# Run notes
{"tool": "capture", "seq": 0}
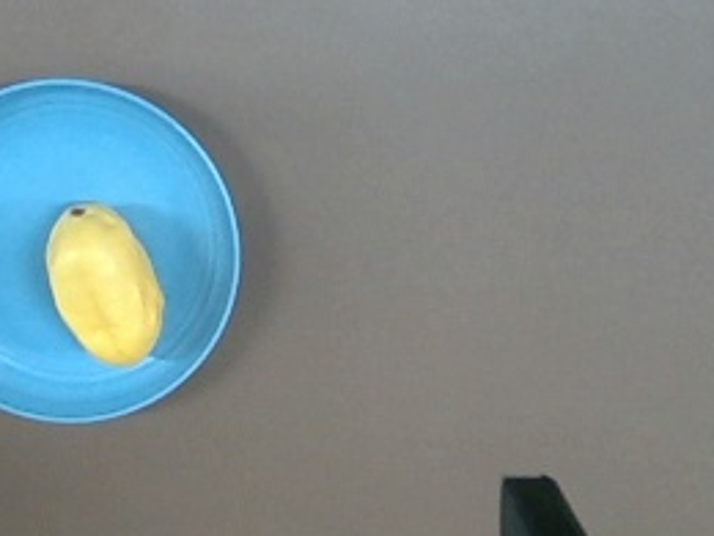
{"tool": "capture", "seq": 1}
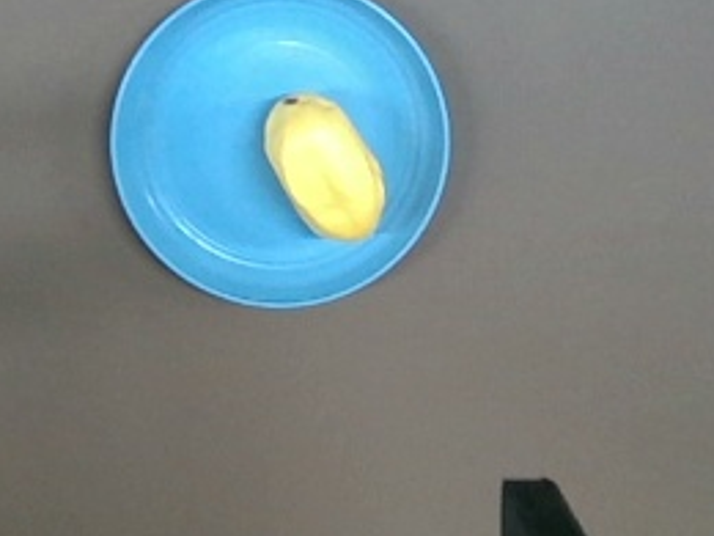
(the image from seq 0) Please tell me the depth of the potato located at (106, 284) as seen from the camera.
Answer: 22.2 inches
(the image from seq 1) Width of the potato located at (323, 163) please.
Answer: 2.1 inches
